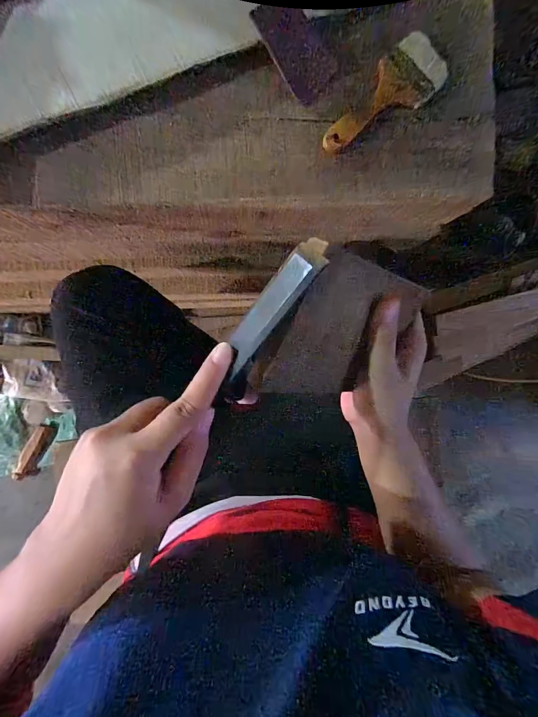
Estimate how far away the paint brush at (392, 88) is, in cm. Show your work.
Opposite edges: (324, 150), (436, 50)
Physical span across the view ≈ 18.7 cm
Apparent span = sqrt((436 - 324)^2 + (150 - 50)^2) = 150 px
Focal length ≈ 330 px
Distance from the camera = focal length * physical span / apparent span = 330 * 18.7 / 150 = 41.1 cm
